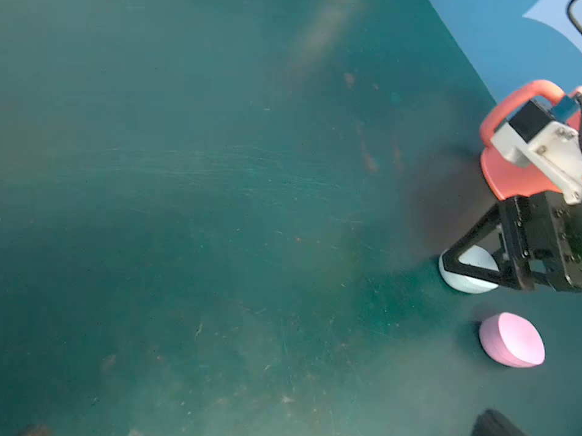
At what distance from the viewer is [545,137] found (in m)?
0.404

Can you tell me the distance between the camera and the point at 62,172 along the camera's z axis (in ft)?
0.809

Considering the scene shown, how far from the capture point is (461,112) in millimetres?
563

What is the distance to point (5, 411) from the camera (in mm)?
191

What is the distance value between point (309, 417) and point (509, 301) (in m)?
0.278

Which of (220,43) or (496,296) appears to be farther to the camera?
(496,296)

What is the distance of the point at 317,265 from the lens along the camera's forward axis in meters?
0.330

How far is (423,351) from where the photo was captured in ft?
1.171

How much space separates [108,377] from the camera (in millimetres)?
221

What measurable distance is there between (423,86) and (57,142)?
44.1cm

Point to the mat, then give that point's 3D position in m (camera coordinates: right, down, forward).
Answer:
(55, 115), at (-0.157, -0.063, 0.257)

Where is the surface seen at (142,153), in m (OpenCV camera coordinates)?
(-0.107, -0.042, 0.282)

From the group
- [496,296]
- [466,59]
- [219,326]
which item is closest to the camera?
[219,326]

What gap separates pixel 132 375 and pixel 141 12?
0.881 ft

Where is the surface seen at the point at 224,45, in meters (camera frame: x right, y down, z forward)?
(-0.063, -0.149, 0.369)

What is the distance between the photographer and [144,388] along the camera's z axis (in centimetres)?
22.9

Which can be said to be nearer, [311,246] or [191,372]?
[191,372]

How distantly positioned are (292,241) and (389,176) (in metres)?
0.151
